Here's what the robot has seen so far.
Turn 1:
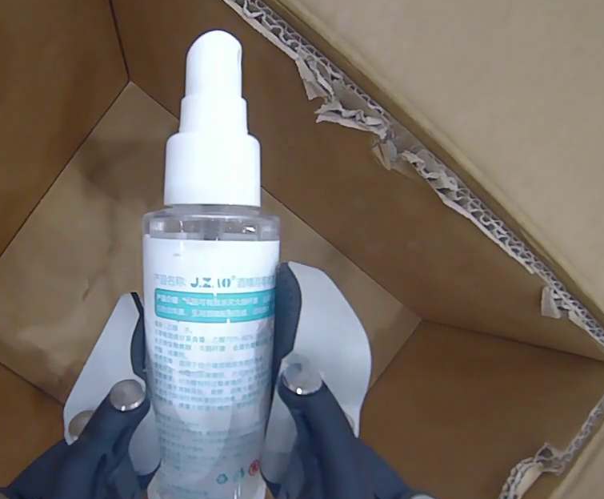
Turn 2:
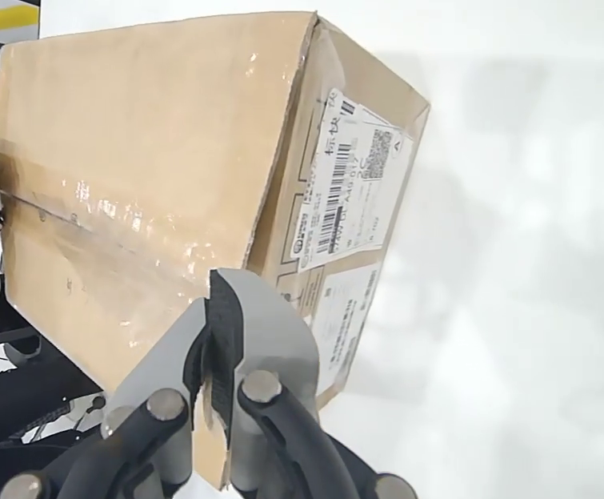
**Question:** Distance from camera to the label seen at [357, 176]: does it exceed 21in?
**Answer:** no

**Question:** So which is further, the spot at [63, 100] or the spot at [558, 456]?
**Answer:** the spot at [558, 456]

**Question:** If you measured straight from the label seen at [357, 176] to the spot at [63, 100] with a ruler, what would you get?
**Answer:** about 7.7in

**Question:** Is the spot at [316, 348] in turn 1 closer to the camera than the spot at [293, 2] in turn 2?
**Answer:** yes

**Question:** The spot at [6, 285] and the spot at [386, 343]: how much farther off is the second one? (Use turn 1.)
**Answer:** about 3.5in

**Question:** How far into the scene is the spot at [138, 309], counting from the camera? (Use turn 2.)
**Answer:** about 8.4in

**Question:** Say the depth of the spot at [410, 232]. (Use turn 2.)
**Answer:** about 12.0in

